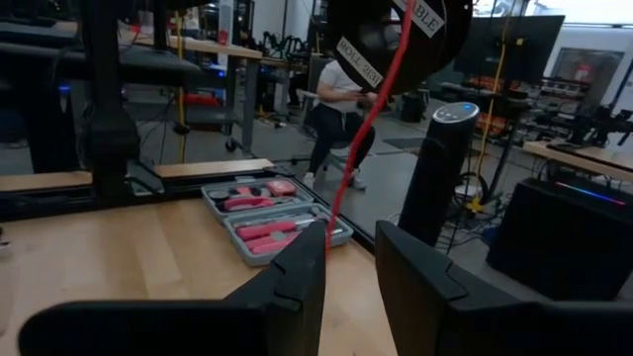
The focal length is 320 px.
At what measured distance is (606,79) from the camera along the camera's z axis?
3.907 metres

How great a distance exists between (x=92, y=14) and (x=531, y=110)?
8.721 ft

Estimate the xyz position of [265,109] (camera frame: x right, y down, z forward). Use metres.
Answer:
(-0.756, -0.994, 4.528)

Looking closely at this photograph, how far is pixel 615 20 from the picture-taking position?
3.884 metres

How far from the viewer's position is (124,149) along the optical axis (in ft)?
1.766

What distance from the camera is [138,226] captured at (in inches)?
20.74

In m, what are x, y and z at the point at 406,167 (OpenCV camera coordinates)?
(0.960, -0.135, 3.555)

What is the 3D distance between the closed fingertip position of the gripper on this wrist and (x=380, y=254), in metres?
0.016

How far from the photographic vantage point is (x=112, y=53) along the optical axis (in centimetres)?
48.5

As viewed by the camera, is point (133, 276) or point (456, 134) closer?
point (133, 276)

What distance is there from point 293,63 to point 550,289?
11.593ft

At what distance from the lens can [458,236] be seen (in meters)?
2.223

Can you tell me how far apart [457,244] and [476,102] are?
1.078 metres

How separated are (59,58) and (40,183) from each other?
1.105 ft

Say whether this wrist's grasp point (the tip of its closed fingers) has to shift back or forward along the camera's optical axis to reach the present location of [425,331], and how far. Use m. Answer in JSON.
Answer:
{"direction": "back", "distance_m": 0.043}

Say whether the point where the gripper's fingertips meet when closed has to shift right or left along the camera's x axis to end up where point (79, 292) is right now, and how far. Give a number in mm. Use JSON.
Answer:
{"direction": "left", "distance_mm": 303}

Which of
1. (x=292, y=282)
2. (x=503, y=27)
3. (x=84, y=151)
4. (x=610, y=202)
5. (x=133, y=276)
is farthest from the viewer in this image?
(x=503, y=27)

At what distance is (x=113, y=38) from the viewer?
1.570ft

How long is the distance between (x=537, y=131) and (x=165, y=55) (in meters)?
2.460

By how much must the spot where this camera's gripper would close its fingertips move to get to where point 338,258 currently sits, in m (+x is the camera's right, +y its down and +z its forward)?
(0.022, 0.113, 0.429)

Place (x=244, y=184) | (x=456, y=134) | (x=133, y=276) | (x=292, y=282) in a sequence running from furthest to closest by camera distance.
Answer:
(x=456, y=134), (x=244, y=184), (x=133, y=276), (x=292, y=282)

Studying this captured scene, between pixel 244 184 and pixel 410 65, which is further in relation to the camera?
pixel 244 184

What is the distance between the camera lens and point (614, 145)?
7.752 ft

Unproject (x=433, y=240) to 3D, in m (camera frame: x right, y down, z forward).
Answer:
(0.381, 0.203, 1.068)

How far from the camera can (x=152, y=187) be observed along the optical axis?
1.972ft

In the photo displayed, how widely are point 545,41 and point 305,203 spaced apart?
2193 mm
